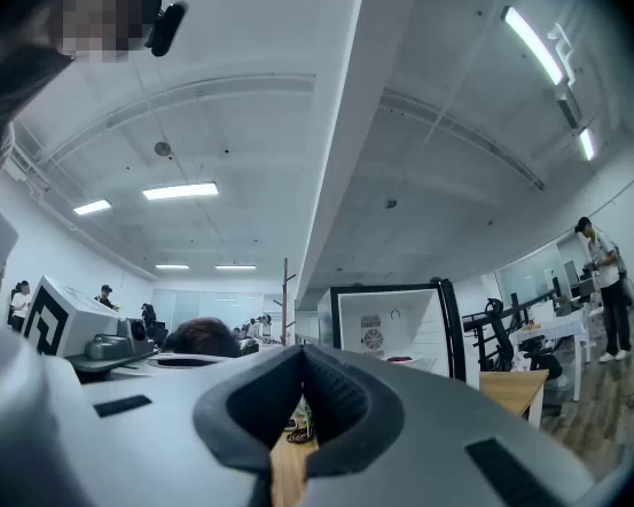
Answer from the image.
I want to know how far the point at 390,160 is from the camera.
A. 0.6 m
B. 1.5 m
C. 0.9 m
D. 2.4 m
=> D
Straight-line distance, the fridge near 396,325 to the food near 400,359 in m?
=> 0.2 m
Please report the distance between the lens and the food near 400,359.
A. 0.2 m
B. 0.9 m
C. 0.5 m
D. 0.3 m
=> C
